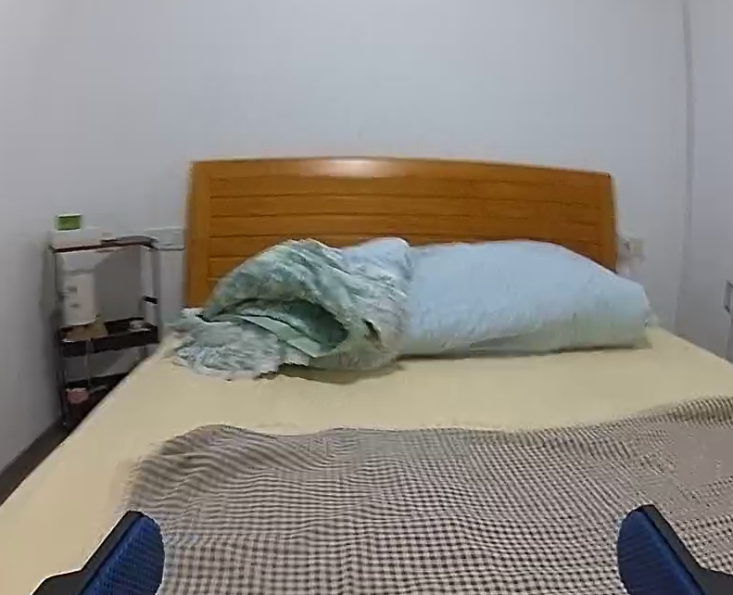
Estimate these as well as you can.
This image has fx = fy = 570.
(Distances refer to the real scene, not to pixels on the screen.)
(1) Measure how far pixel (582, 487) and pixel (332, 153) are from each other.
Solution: 1.70 metres
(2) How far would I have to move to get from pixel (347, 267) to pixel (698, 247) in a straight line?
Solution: 1.76 metres
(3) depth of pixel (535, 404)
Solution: 1.21 metres
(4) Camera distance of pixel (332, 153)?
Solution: 2.21 metres
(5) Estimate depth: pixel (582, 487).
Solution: 0.82 metres
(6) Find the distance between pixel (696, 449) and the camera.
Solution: 0.93 metres
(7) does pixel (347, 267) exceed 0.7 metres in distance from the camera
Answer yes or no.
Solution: Yes
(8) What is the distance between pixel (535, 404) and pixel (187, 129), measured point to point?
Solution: 1.68 metres
